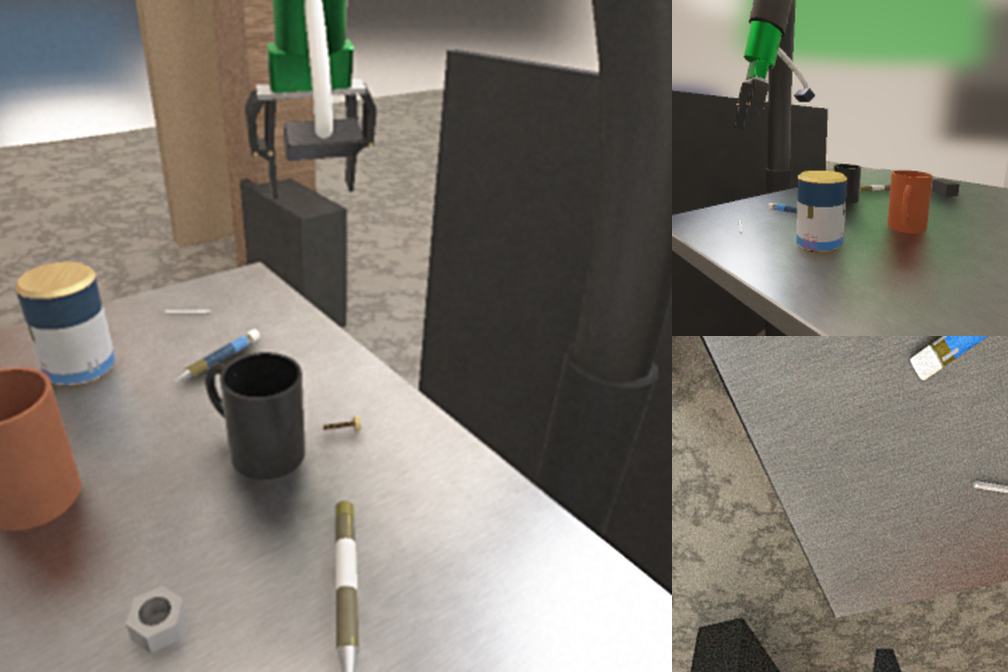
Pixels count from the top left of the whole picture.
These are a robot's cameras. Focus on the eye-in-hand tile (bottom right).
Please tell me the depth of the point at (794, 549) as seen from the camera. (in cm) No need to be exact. 133 centimetres
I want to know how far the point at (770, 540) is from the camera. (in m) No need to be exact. 1.30 metres
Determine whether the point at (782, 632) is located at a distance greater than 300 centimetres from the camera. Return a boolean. false
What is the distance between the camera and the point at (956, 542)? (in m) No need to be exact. 0.33 metres
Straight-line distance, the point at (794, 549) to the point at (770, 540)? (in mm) 78 millimetres
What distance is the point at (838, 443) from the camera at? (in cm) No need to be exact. 28 centimetres
